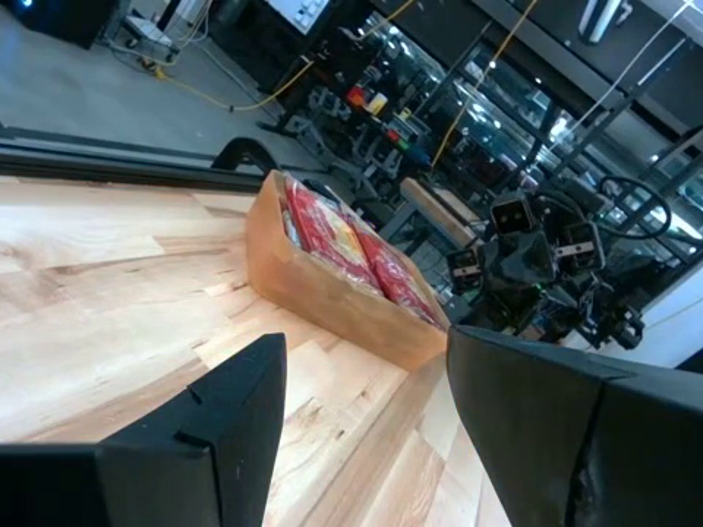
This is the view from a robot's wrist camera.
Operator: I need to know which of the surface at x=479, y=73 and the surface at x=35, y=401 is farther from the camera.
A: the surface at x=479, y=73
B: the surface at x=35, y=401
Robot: A
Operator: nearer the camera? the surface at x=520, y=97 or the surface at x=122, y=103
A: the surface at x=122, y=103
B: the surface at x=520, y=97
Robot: A
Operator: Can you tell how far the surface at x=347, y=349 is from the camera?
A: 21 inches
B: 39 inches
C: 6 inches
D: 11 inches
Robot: A
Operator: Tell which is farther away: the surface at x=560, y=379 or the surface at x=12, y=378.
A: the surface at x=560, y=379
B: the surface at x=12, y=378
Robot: B
